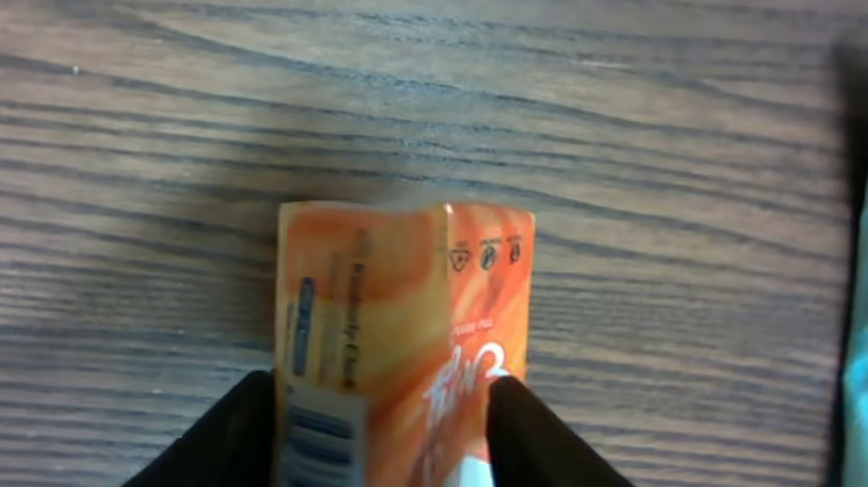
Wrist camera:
| the printed barcode at (324,440) left/right from fingers | left 1cm |
| horizontal and vertical TCP correction for the orange packet | right 0cm / up 3cm |
| the orange packet z distance from camera | 8cm |
| the printed barcode at (324,440) range from camera | 8cm |
